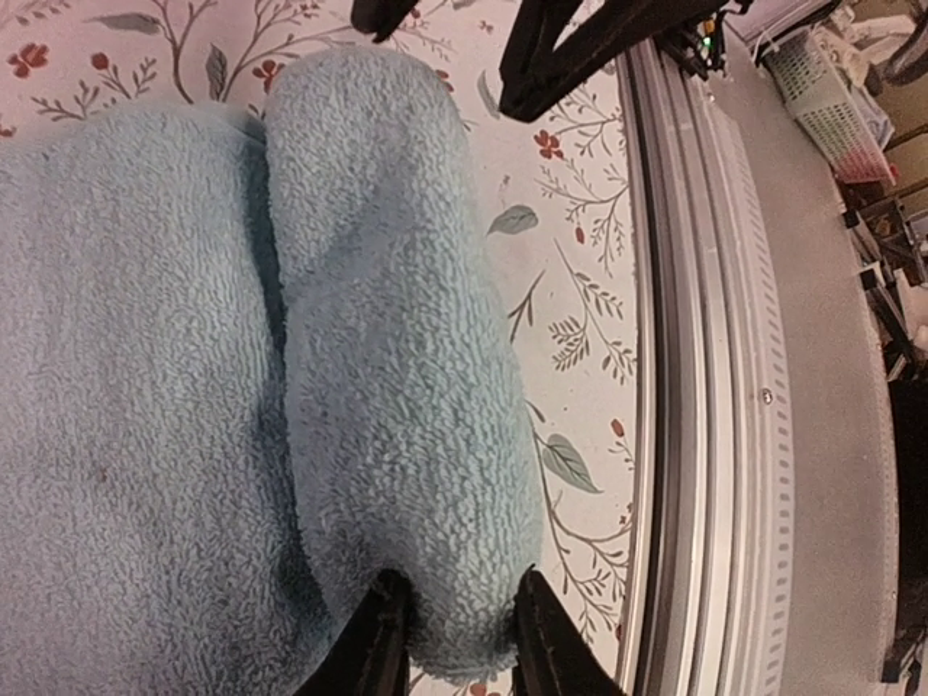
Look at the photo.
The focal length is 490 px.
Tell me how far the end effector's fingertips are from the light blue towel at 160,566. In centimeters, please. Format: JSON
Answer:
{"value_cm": 6.6}
